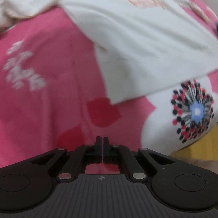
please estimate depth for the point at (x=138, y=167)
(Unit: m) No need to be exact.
approximately 0.07 meters
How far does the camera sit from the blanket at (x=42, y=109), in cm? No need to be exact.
approximately 18 centimeters
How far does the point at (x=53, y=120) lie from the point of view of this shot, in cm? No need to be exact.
approximately 17 centimeters
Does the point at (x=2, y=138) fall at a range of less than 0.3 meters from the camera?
yes
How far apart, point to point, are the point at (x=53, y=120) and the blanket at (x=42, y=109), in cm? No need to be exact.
approximately 3 centimeters
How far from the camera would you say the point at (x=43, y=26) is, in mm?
approximately 229 millimeters
